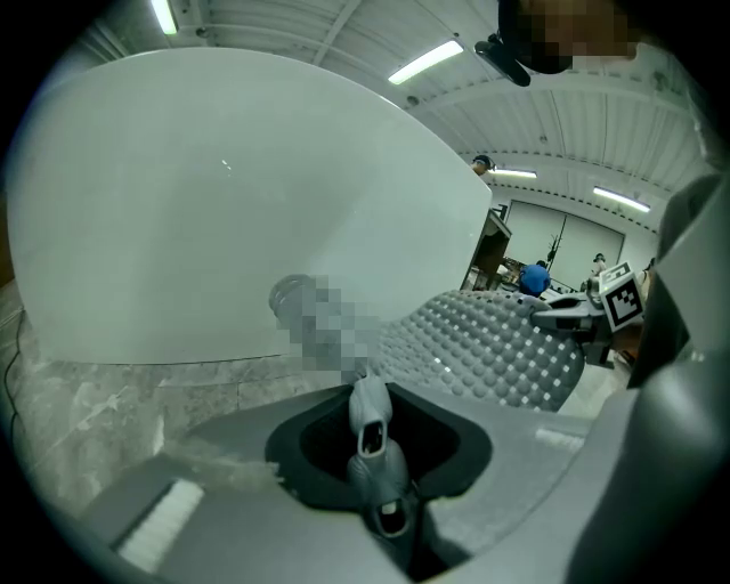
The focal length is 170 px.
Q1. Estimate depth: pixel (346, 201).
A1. 0.279 m

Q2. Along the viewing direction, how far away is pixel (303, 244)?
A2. 0.277 m

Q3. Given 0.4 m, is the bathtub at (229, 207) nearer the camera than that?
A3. yes

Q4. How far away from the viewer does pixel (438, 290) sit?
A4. 0.571 m

